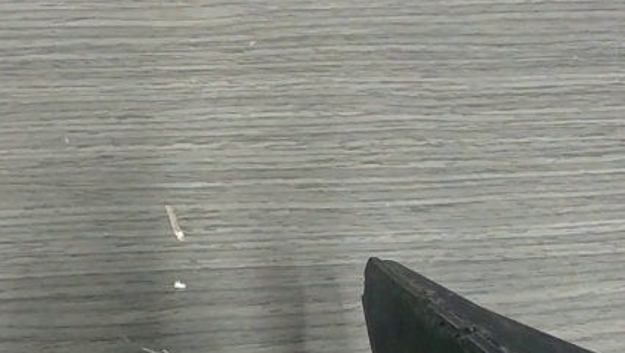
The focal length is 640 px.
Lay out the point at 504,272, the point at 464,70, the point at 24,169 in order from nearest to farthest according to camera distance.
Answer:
the point at 24,169
the point at 504,272
the point at 464,70

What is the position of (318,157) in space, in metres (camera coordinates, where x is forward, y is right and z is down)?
(0.194, 0.001, -0.006)

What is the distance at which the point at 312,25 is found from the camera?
0.21 meters

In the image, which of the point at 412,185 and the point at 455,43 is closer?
the point at 412,185

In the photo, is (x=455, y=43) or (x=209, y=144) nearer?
(x=209, y=144)

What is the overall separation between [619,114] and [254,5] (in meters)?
0.12

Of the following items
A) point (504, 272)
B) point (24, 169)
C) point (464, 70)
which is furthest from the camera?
point (464, 70)

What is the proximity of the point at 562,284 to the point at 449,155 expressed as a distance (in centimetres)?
4.8

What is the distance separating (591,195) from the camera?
209mm

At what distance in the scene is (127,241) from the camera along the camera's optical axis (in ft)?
0.57

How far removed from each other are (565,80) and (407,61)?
2.01 inches

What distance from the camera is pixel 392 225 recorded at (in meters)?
0.19

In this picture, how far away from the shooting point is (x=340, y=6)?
214 mm

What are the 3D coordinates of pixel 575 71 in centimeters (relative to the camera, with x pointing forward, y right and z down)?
(22.4, 8.2, -3.3)

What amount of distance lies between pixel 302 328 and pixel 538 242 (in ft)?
0.24

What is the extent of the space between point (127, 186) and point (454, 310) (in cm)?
10.2

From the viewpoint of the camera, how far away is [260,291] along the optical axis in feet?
0.58

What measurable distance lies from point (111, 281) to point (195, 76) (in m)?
0.07

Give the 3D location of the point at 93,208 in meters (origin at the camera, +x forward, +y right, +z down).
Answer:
(0.174, -0.062, 0.009)

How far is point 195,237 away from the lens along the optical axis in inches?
6.99

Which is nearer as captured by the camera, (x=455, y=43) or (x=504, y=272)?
(x=504, y=272)

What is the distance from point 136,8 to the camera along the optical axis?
0.650ft

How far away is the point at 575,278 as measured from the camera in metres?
0.20
